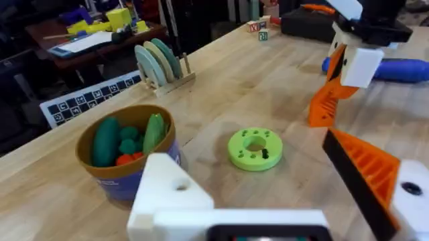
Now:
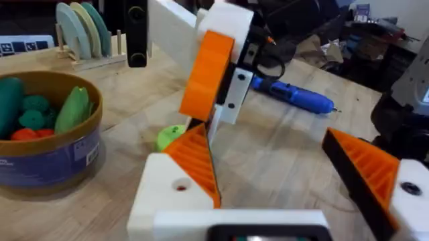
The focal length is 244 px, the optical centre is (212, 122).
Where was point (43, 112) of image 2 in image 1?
[134, 138]
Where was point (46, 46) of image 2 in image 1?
[140, 79]
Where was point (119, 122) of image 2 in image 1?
[196, 134]
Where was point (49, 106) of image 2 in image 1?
[138, 133]
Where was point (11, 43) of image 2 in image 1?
[116, 84]
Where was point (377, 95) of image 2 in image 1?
out of view
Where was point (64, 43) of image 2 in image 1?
[146, 76]
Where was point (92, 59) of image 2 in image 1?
[168, 84]
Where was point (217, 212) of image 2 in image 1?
on the gripper
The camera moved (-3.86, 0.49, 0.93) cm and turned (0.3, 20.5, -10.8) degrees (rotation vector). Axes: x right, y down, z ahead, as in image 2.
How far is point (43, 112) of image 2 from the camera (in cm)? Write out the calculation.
In image 1: (134, 138)
Lens distortion: small
Corrected for the turn = (134, 138) rotated by (-0.3, -20.5, 10.8) degrees = (18, 115)
Shift in x = 18 - 43 = -25 px
Pixels from centre = 18 - 212 = -194 px
Depth = (focal length * move right - pixels from centre * move ahead) / shift = (244 * (-3.86) - (-194) * 0.93) / (-25) = (-941.84 - (-180.42)) / (-25) = -761.42 / (-25) = 30.5 cm
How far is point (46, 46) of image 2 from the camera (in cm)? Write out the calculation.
In image 1: (140, 79)
Lens distortion: small
Corrected for the turn = (140, 79) rotated by (-0.3, -20.5, 10.8) degrees = (41, 48)
Shift in x = 41 - 46 = -5 px, too small to triangulate
Depth by eye ≈ 140.2 cm
